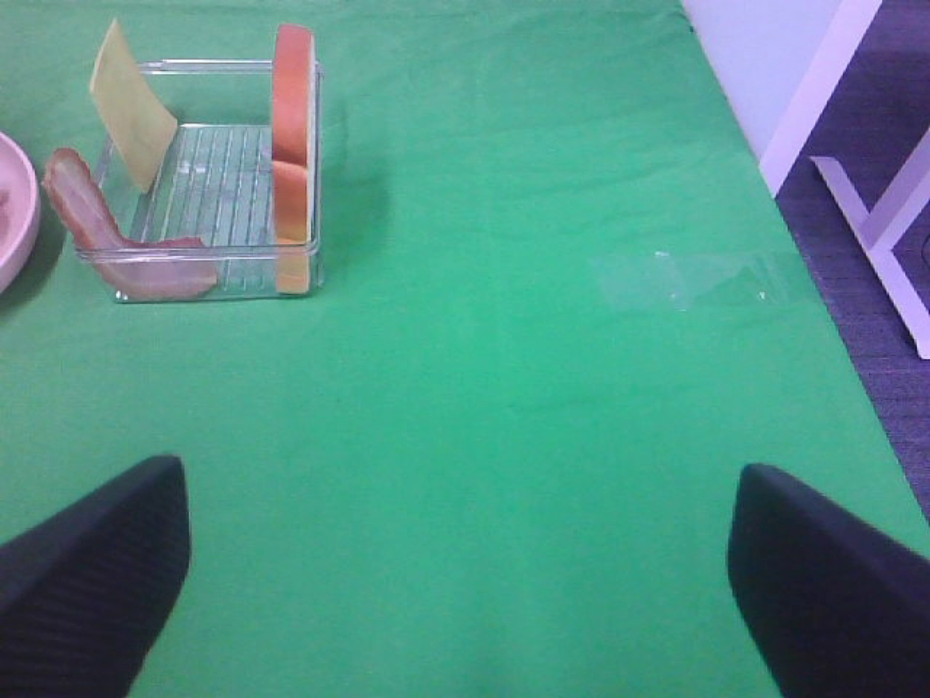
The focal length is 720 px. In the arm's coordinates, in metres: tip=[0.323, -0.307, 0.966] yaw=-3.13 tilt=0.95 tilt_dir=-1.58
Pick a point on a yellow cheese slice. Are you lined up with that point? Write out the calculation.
Yellow cheese slice: at (127, 101)
Spot straight below the gripper: (442, 696)
Error right in the image: about -0.204 m
Error up in the image: about 0.339 m
Image right, in the arm's axes = (cos(yaw), sin(yaw)) = (cos(-3.13), sin(-3.13)) = (-1.000, -0.012)
Image up, in the arm's axes = (-sin(yaw), cos(yaw)) = (0.012, -1.000)
Move = error right * image right + error up * image up = -0.204 * (-1.000, -0.012) + 0.339 * (0.012, -1.000) = (0.208, -0.337) m
New position = tip + move = (0.323, -0.307) + (0.208, -0.337) = (0.531, -0.644) m
Length of the move = sqrt(0.208^2 + (-0.337)^2) = 0.396 m
Lined up (within 0.02 m)? 0.396 >= 0.02, so no
